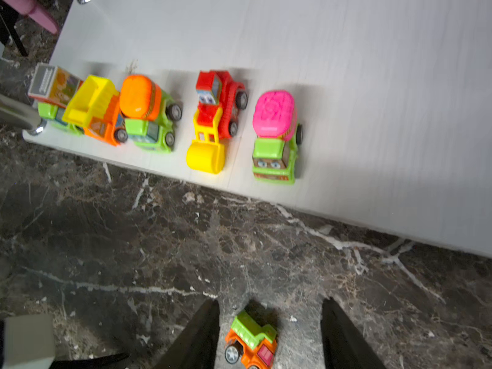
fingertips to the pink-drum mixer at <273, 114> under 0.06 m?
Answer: No.
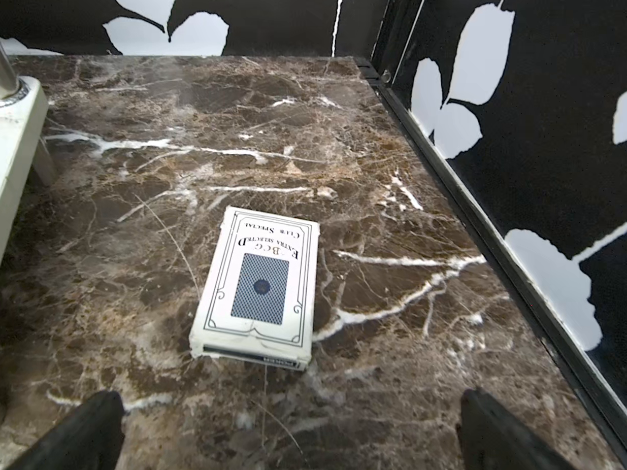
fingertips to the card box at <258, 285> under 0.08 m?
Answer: No.
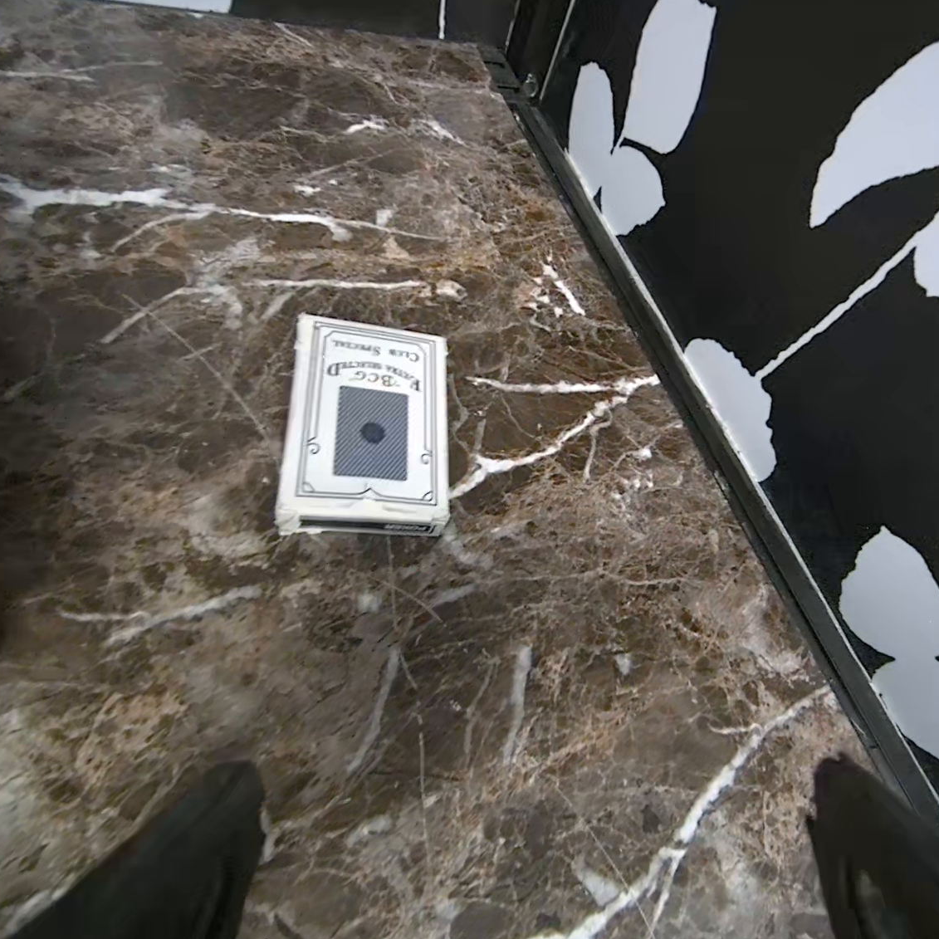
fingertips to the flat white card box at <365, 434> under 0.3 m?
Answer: Yes.
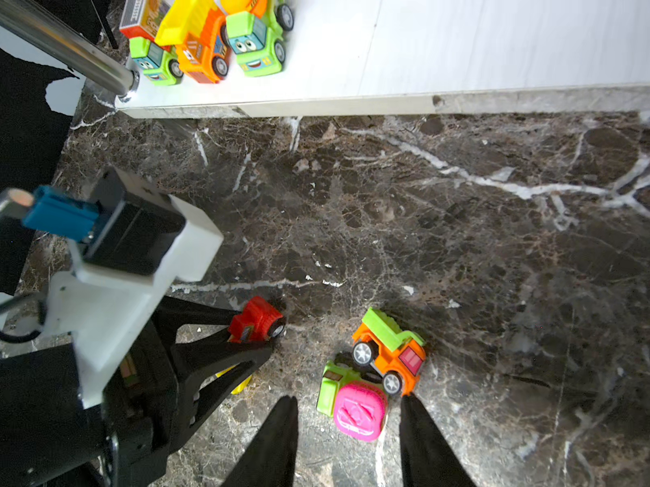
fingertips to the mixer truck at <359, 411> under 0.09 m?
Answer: Yes.
